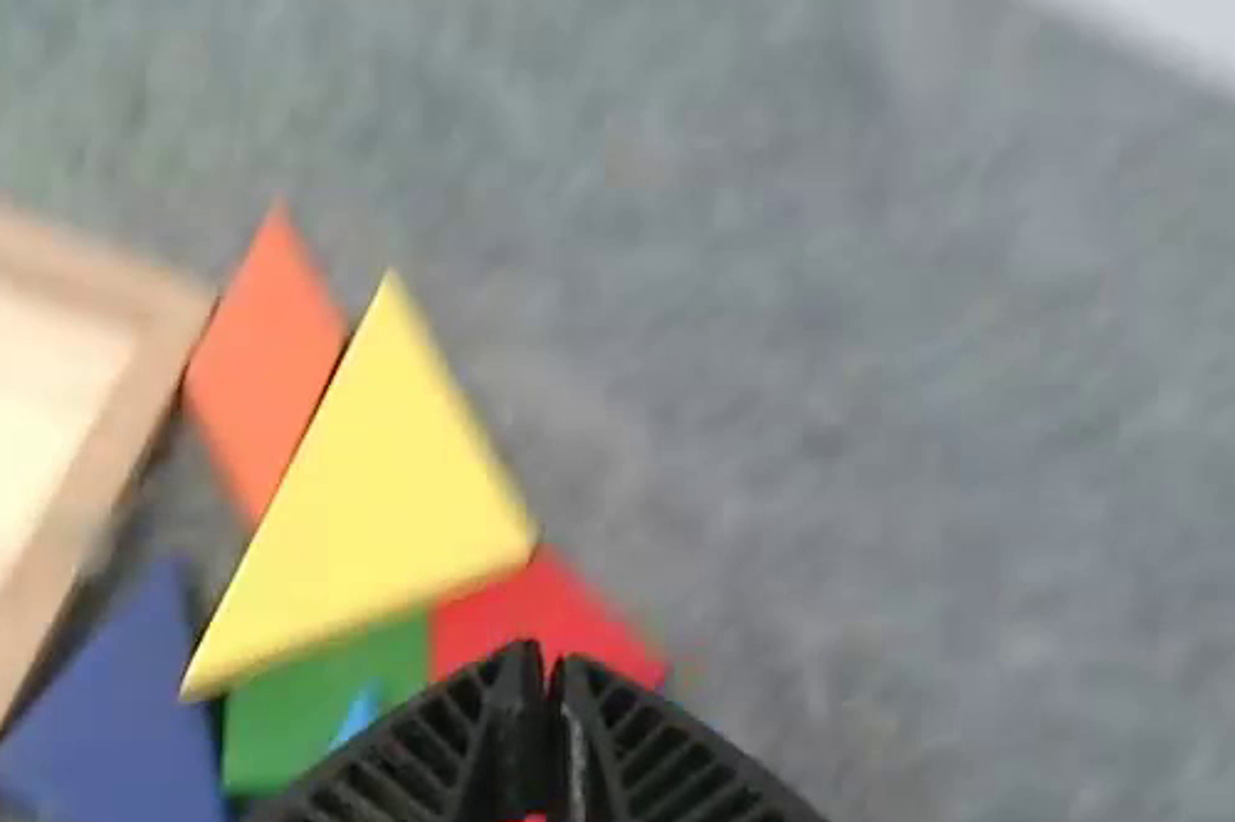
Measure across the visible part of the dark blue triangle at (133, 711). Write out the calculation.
Actual span ~ 3.2 cm
Endpoints: (67, 660), (219, 778)
Apparent span = sqrt((219 - 67)**2 + (778 - 660)**2) = 192 px
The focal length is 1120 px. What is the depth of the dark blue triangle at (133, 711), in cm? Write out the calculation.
Depth = focal length * actual span / apparent span = 1120 * 3.2 / 192 = 18.7 cm
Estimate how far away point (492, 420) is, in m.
0.243
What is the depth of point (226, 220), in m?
0.243
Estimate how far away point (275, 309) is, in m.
0.231
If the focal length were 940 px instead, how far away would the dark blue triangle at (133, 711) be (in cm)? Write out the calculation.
Depth = focal length * actual span / apparent span = 940 * 3.2 / 192 = 15.7 cm
